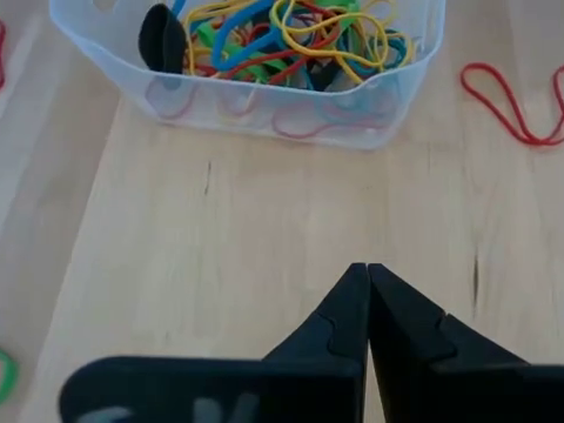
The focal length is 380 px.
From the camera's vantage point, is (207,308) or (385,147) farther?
(385,147)

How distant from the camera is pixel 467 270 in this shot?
206 mm

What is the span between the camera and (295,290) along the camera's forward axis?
213mm

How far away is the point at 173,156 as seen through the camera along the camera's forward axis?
0.256 metres

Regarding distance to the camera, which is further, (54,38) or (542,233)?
(54,38)

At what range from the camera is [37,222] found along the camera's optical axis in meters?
0.248

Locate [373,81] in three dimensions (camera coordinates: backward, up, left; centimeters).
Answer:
(-17.6, 6.1, -4.3)

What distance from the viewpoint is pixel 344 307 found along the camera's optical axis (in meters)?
0.076

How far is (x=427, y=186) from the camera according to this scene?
22.8 cm

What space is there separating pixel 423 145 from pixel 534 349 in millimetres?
134

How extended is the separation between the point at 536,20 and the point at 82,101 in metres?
0.339

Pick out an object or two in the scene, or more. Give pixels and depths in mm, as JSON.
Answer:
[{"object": "bin", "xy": [257, 71], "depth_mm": 248}]

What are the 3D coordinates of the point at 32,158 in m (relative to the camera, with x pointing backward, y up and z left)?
(-0.267, 0.035, 0.164)

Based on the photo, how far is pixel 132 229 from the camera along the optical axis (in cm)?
23.9

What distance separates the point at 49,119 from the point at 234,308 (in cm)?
18.9

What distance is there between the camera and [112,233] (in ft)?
0.787

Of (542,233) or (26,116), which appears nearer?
(542,233)

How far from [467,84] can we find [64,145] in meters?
0.277
